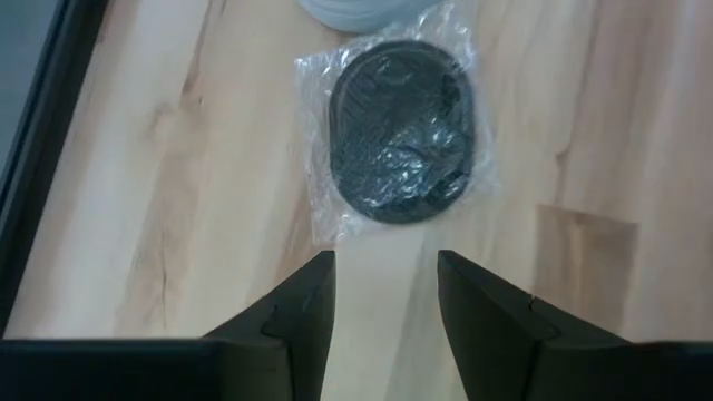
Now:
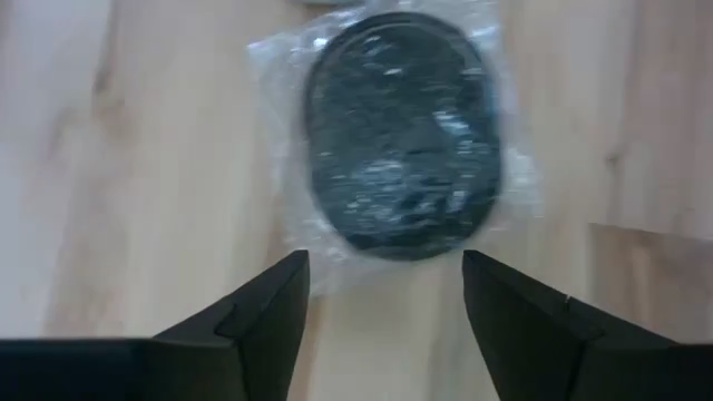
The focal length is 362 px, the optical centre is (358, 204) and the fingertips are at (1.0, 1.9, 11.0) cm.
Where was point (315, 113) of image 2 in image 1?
[338, 112]
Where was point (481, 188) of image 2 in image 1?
[455, 173]
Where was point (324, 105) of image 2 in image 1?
[345, 106]
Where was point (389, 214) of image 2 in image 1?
[385, 188]
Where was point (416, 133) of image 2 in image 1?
[408, 128]
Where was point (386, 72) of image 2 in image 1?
[391, 83]
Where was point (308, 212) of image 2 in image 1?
[327, 185]
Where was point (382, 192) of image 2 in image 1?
[381, 172]
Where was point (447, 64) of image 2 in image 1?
[436, 78]
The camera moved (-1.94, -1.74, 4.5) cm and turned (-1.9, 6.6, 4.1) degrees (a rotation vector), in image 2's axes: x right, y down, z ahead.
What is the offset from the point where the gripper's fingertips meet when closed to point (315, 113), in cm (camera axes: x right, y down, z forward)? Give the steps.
Match in image 1: (338, 112)
Lens distortion: small
Without the rotation = (338, 112) rotated by (1.9, -6.6, -4.1) degrees = (288, 101)
Shift in x = 288 - 315 = -27 px
Pixels from centre = 288 - 358 = -70 px
Depth = (focal length * move right - pixels from centre * move ahead) / shift = (362 * (-1.94) - (-70) * 4.5) / (-27) = (-702.28 - (-315)) / (-27) = -387.28 / (-27) = 14.3 cm
Right of the camera = (x - centre x) * depth / focal length = (315 - 358) * 14.3 / 362 = -1.7 cm
Down from the camera = (y - centre y) * depth / focal length = (113 - 204) * 14.3 / 362 = -3.6 cm
Offset = (right, down, depth) - fingertips = (-1.7, -3.6, 14.3) - (1.0, 1.9, 11.0) = (-2.7, -5.5, 3.3) cm
Would the fingertips close on that exact spot? no
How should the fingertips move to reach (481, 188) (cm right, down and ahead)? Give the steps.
Match in image 1: (455, 173)
Lens distortion: small
Without the rotation = (455, 173) rotated by (1.9, -6.6, -4.1) degrees = (409, 156)
Shift in x = 409 - 481 = -72 px
Pixels from centre = 409 - 358 = 51 px
Depth = (focal length * move right - pixels from centre * move ahead) / shift = (362 * (-1.94) - 51 * 4.5) / (-72) = (-702.28 - 229.5) / (-72) = -931.78 / (-72) = 12.9 cm
Right of the camera = (x - centre x) * depth / focal length = (481 - 358) * 12.9 / 362 = 4.4 cm
Down from the camera = (y - centre y) * depth / focal length = (188 - 204) * 12.9 / 362 = -0.6 cm
Offset = (right, down, depth) - fingertips = (4.4, -0.6, 12.9) - (1.0, 1.9, 11.0) = (3.4, -2.5, 1.9) cm
Would the fingertips close on that exact spot? no
